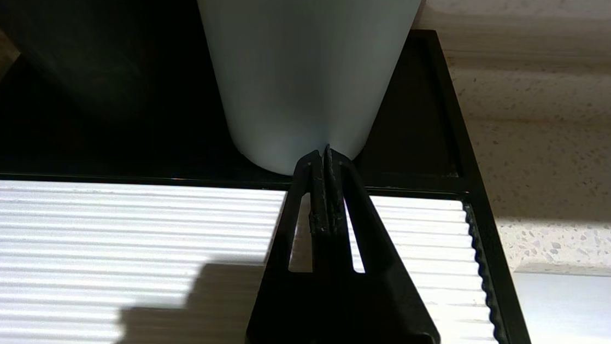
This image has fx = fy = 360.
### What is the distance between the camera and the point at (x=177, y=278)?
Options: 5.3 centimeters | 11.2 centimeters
11.2 centimeters

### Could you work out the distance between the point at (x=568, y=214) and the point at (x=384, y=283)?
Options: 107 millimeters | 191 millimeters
191 millimeters

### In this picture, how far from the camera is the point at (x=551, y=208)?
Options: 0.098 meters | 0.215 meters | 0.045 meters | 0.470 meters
0.215 meters

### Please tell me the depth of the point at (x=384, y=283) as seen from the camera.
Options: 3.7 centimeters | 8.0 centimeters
8.0 centimeters

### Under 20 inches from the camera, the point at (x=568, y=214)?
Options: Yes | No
Yes

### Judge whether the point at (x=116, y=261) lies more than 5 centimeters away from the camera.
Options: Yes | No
Yes

